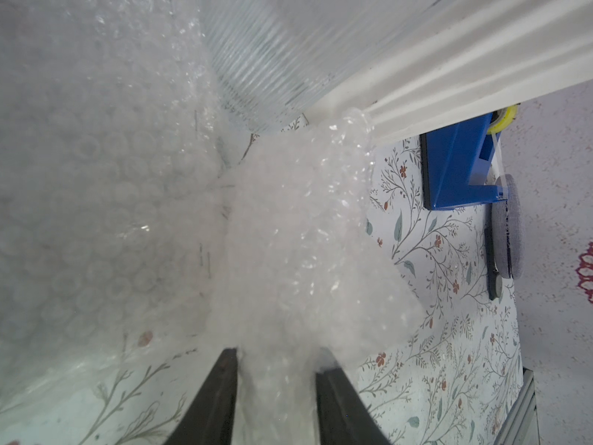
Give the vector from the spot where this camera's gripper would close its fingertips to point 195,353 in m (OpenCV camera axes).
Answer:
(-0.049, 0.015, 0.034)

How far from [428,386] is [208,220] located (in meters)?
0.297

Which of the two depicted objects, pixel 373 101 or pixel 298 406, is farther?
pixel 373 101

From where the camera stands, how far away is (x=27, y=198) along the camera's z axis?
0.309 feet

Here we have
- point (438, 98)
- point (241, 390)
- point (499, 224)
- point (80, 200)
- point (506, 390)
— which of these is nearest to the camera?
point (241, 390)

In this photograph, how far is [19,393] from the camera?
91 mm

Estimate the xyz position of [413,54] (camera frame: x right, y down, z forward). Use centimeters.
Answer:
(5.5, -7.4, 11.9)

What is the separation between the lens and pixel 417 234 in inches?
11.01

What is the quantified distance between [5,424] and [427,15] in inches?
8.54

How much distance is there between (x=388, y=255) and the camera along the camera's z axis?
9.64 inches

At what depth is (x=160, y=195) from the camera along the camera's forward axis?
0.122 metres

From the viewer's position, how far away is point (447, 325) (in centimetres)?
31.6

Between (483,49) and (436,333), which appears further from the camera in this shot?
(436,333)

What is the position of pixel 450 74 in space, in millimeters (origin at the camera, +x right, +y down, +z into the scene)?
(72, -65, 120)

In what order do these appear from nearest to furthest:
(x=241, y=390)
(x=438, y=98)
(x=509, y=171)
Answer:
(x=241, y=390) < (x=438, y=98) < (x=509, y=171)

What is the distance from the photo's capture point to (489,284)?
41.5 centimetres

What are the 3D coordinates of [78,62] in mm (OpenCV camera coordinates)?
(-97, -66, 105)

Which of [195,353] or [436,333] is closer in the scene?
[195,353]

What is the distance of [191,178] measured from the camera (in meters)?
0.132

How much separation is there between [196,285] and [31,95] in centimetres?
10.3

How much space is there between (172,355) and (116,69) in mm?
133

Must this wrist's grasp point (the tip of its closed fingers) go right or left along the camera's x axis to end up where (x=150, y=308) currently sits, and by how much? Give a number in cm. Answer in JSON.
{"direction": "left", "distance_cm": 6.7}

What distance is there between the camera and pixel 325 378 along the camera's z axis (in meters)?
0.079

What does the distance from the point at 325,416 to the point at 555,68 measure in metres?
0.154

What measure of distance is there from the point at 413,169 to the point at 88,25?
0.286 m

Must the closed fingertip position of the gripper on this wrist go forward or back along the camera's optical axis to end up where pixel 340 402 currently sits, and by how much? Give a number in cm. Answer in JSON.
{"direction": "back", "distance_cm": 2.7}

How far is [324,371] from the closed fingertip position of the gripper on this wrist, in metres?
0.020
